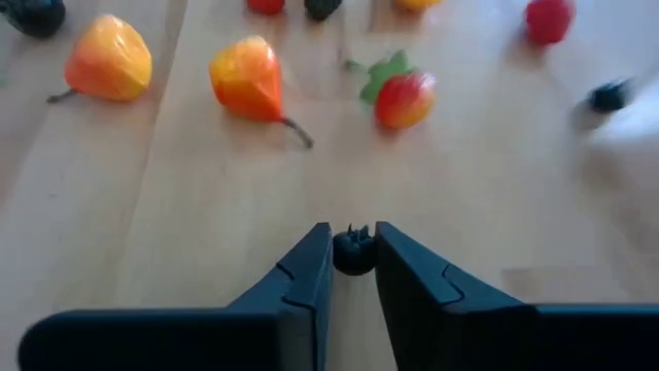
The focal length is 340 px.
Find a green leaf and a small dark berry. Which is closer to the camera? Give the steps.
Green leaf: at (383, 75), depth ~ 14.0 cm
Small dark berry: at (353, 253), depth ~ 10.4 cm
Depths: 10.4 < 14.0
Answer: small dark berry
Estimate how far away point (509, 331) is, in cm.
4.3
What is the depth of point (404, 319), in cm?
8.1
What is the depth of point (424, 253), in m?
0.08
